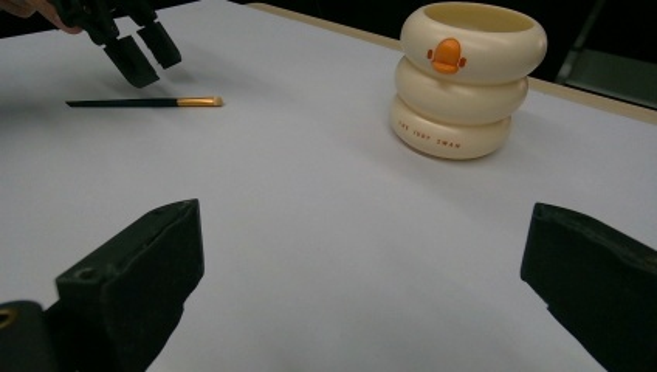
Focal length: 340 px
Depth to the spot at (104, 188), please.
Answer: The spot at (104, 188) sits 24.4 cm from the camera.
From the camera, how far is the spot at (412, 203)?
Answer: From the lens, the spot at (412, 203) is about 23.6 cm away.
I want to know how far the spot at (151, 199) is from the camera.
Answer: The spot at (151, 199) lies at roughly 23.6 cm from the camera.
What's the distance from my viewpoint to the spot at (285, 82)?
Answer: Measured from the camera, the spot at (285, 82) is 37.7 cm away.
How far is the spot at (28, 245) from where the picture was taken?
Answer: The spot at (28, 245) has a depth from the camera of 20.5 cm.
How far from the camera would you say the spot at (347, 31) is?
Answer: Measured from the camera, the spot at (347, 31) is 58.7 cm away.
How far is the spot at (285, 82) to the spot at (28, 245)?
Answer: The spot at (28, 245) lies at a distance from the spot at (285, 82) of about 26.7 cm.
